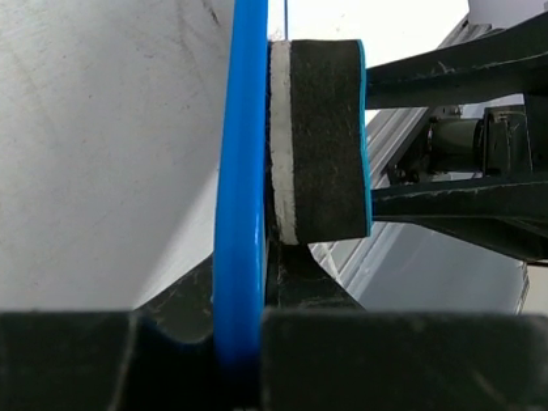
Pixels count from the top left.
**Question:** What's the camera's distance to the spot at pixel column 291, row 296?
**Answer:** Maybe 90 mm.

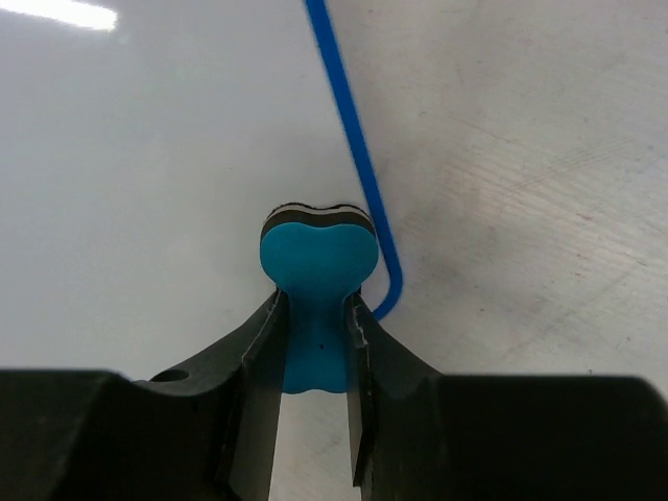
**Question:** What's the camera's distance to the spot at pixel column 242, row 98?
**Answer:** Maybe 199 mm.

